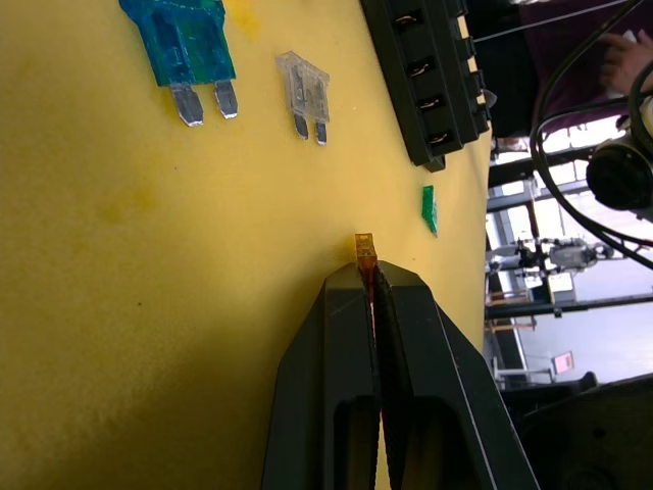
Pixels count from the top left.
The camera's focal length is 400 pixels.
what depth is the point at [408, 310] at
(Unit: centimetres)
7.3 centimetres
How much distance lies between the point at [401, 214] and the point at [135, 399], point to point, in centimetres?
11.9 centimetres
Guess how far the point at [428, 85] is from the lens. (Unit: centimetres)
16.9 centimetres
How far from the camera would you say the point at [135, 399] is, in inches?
2.3 inches
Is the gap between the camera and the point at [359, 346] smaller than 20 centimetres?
Yep
